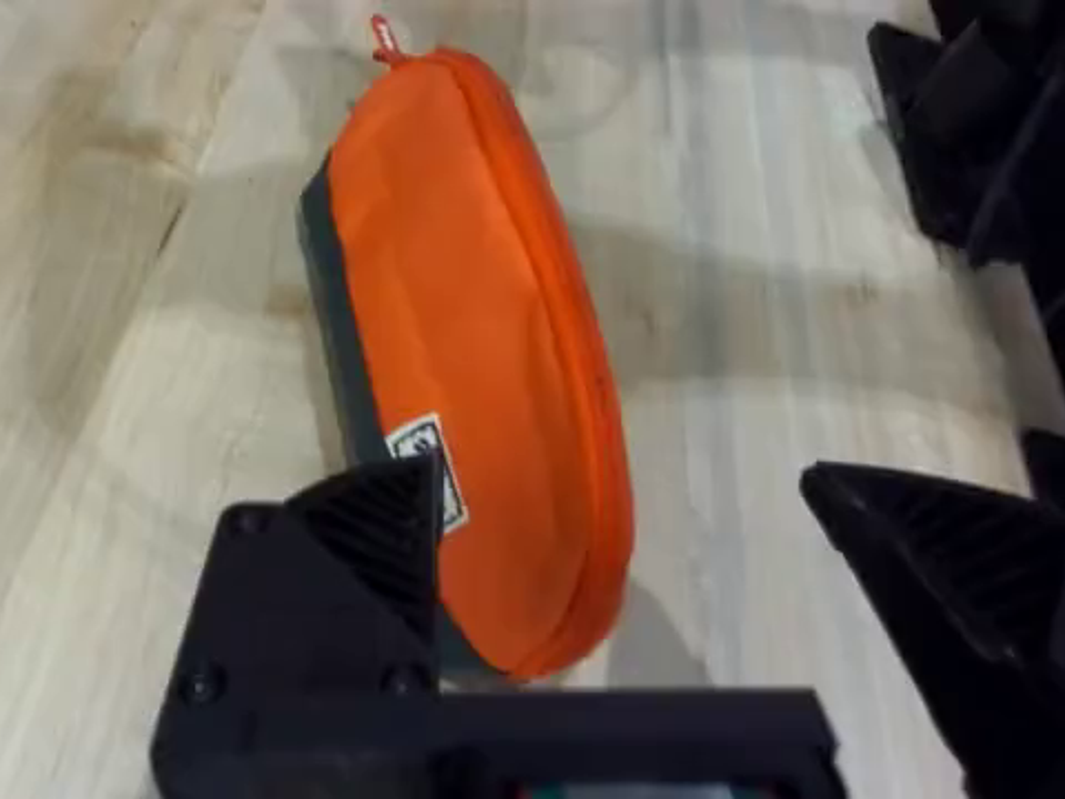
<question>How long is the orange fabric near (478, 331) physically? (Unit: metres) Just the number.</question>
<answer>0.215</answer>
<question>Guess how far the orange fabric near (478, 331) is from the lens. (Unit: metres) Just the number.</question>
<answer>0.243</answer>
